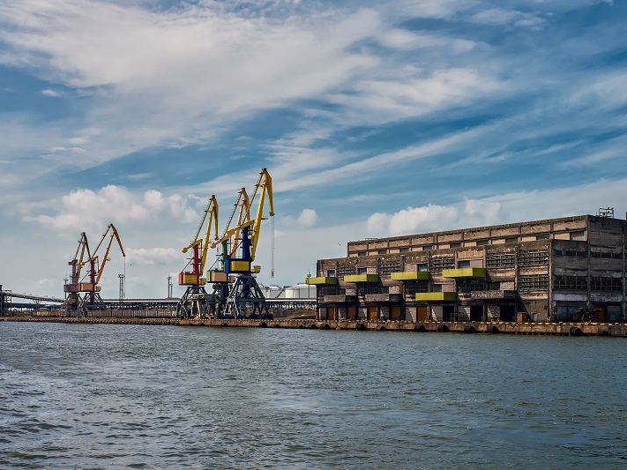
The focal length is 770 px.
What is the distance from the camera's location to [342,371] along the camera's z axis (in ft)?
175

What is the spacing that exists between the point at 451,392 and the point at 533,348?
3772 cm

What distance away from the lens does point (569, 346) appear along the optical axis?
79.9m

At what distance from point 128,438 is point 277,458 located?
21.2ft

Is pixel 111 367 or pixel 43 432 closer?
pixel 43 432

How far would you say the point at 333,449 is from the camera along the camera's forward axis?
2699 cm

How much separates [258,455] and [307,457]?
170cm

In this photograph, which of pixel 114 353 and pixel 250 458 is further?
pixel 114 353

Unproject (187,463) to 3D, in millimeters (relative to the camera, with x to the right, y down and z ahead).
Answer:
(-4087, 7406, 24900)

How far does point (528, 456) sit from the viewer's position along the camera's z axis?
1021 inches

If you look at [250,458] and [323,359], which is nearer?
[250,458]

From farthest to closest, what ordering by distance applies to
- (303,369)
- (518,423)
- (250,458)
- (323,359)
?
(323,359) > (303,369) > (518,423) > (250,458)

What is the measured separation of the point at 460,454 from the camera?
1029 inches

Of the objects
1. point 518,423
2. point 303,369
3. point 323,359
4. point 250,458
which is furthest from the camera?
point 323,359

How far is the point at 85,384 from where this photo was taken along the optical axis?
4555cm

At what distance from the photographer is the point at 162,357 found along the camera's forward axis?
67868 millimetres

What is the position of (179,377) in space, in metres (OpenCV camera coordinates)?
(-8.61, 9.19, 49.36)

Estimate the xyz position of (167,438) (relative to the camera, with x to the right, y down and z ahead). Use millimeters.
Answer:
(-5441, 7620, 28721)

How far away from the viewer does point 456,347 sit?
79076 millimetres

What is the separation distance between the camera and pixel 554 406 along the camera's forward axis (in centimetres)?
3637

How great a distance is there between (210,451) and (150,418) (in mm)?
7219

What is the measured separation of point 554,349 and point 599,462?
51542 mm

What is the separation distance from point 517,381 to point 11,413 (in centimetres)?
2842
